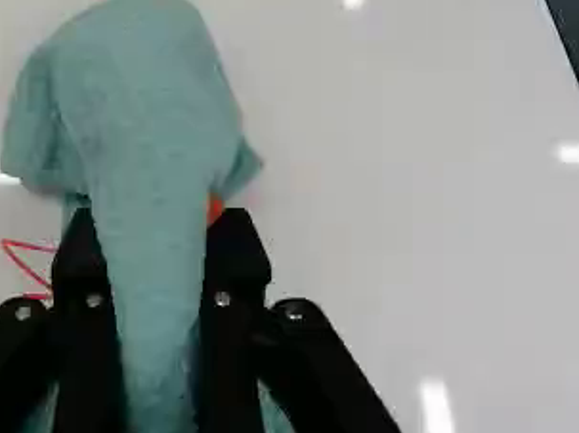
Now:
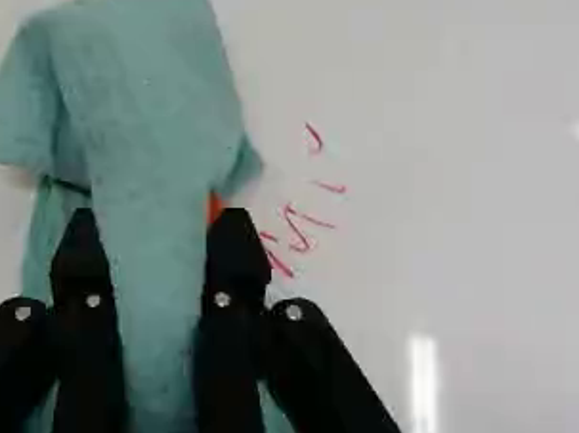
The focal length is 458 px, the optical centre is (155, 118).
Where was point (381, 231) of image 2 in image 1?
hidden
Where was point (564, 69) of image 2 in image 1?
[421, 125]
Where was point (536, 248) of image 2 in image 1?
[408, 300]
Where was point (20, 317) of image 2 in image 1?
on the gripper
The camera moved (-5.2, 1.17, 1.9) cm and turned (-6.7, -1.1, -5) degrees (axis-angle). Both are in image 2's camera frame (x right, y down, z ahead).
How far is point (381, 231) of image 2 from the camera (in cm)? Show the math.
Same point in image 1: hidden, so can't triangulate
Estimated depth ≈ 19.3 cm
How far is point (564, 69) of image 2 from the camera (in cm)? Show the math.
Same point in image 1: (421, 125)
Lens distortion: small
With the camera's turn undone = (421, 125) rotated by (6.7, 1.1, 5) degrees = (434, 95)
Shift in x = 434 - 564 = -130 px
Pixels from centre = 434 - 155 = 279 px
Depth = (focal length · move right - pixels from centre · move ahead) / shift = (458 · (-5.2) - 279 · 1.9) / (-130) = (-2381.6 - 530.1) / (-130) = -2911.7 / (-130) = 22.4 cm
